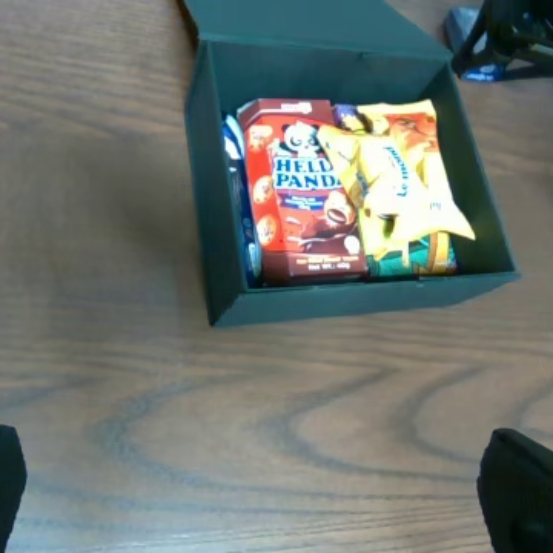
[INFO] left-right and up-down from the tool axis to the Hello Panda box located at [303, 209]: Right: 0.038 meters, down: 0.038 meters
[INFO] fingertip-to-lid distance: 0.378 meters
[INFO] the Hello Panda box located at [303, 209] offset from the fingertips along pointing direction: 0.262 meters
